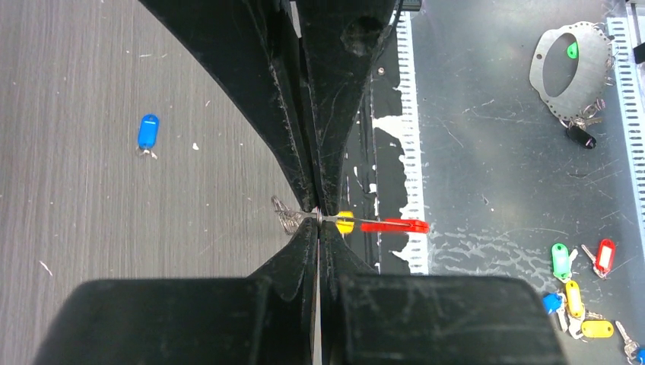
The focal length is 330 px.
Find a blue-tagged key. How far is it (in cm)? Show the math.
Position in the image: (148, 128)
Edges: (144, 149), (151, 114)
Size in the image = √((151 - 144)² + (149 - 114)²) = 36 px
True size ≈ 5.0 cm
Distance from the camera = focal length · true size / size in the image = 330 · 5.0 / 36 = 45.8 cm
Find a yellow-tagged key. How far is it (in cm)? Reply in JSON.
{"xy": [596, 328], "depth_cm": 45.8}
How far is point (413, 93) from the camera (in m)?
0.49
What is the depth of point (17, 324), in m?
0.40
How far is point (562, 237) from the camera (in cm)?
47.8
